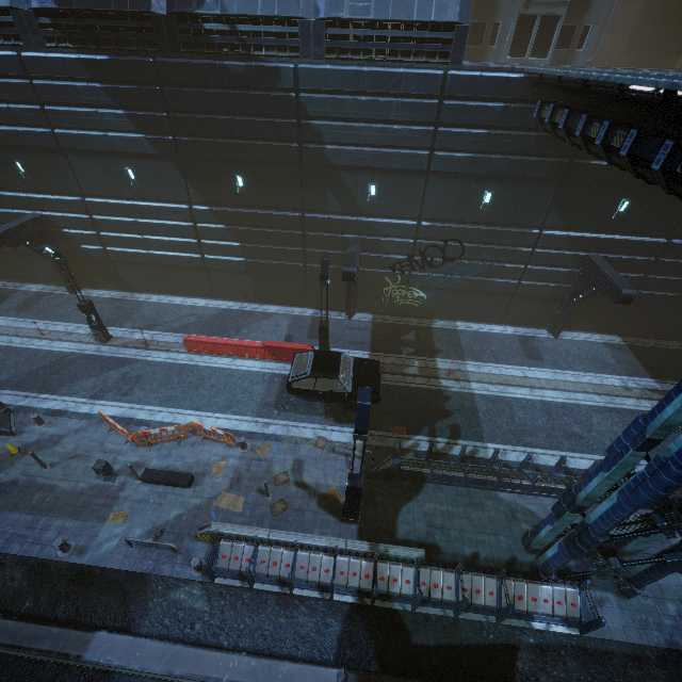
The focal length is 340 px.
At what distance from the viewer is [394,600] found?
997 centimetres

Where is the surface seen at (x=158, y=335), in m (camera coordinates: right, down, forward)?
(-10.20, -0.33, 19.03)

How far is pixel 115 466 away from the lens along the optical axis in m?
13.0

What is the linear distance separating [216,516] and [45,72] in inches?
784

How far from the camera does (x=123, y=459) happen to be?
522 inches

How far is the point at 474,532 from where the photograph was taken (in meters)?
11.6

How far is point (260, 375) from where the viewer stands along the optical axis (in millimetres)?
16906

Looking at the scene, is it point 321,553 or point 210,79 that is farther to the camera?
point 210,79

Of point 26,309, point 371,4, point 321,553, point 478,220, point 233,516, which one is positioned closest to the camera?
point 321,553

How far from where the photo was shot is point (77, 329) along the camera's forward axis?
62.8ft

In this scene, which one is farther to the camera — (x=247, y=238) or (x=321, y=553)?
(x=247, y=238)

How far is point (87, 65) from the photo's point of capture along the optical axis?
14.5 m

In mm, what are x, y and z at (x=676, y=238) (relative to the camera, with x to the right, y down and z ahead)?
(16370, -5023, 16656)

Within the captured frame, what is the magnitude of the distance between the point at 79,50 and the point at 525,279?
23458 mm

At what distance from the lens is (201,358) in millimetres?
17703

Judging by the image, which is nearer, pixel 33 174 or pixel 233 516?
pixel 233 516

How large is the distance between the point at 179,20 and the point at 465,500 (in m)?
21.8

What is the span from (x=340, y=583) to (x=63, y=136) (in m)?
22.5

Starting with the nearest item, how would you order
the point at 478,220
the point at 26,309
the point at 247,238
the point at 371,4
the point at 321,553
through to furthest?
1. the point at 321,553
2. the point at 371,4
3. the point at 478,220
4. the point at 247,238
5. the point at 26,309

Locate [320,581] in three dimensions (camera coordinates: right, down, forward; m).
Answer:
(-0.62, 7.14, 10.13)

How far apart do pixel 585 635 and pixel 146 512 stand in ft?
46.0

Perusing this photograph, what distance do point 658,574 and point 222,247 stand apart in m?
21.7

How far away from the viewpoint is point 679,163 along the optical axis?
6840mm
